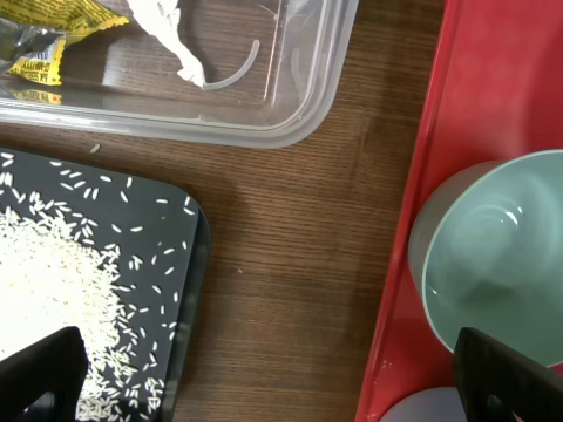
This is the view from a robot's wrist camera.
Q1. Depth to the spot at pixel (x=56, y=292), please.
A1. 8.5 inches.

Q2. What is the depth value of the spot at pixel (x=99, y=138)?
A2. 8.0 inches.

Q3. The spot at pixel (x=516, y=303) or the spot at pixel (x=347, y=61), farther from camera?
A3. The spot at pixel (x=516, y=303).

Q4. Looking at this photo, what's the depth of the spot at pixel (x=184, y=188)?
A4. 8.4 inches.

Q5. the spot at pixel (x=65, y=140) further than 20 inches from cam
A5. No.

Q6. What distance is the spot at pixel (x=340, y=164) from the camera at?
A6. 8.7 inches.

